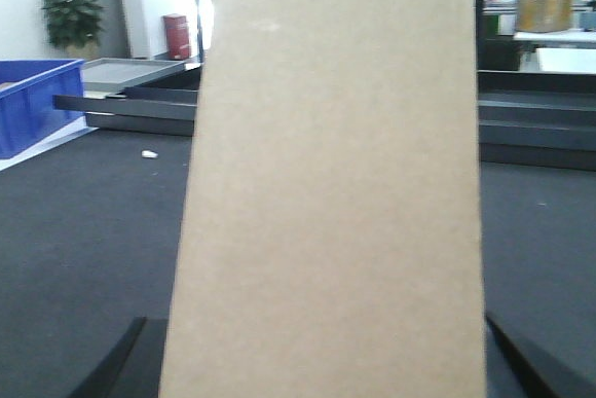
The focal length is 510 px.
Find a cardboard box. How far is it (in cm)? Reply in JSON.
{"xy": [328, 238], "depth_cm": 8.3}
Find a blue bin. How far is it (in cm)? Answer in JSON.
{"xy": [24, 103], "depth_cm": 122.3}
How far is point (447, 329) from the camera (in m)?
0.08
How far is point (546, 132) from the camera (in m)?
0.98
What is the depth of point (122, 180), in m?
1.02
